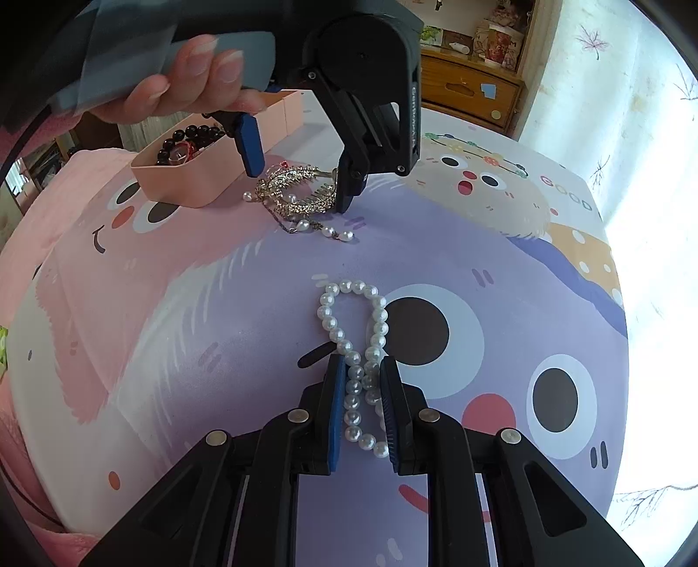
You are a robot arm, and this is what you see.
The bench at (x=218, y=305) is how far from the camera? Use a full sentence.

The camera depth at the bench at (x=218, y=305) is 14.9 centimetres.

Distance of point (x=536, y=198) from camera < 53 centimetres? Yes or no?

yes

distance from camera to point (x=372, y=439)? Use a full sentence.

The camera is separated from point (x=372, y=439) by 11.2 centimetres.

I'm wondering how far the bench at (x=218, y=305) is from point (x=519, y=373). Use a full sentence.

Between point (x=519, y=373) and the bench at (x=218, y=305), the distance is 18.5 centimetres.

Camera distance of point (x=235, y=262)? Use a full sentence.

The range from the camera to point (x=235, y=262) is 16.6 centimetres.

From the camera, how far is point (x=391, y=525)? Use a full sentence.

Looking through the camera, point (x=391, y=525) is about 9.3 centimetres away.

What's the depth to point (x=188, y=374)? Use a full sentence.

Point (x=188, y=374) appears at a camera distance of 12.6 centimetres.

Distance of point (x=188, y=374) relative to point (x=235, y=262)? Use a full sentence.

The real-world distance between point (x=235, y=262) and point (x=188, y=374) is approximately 8.0 centimetres.

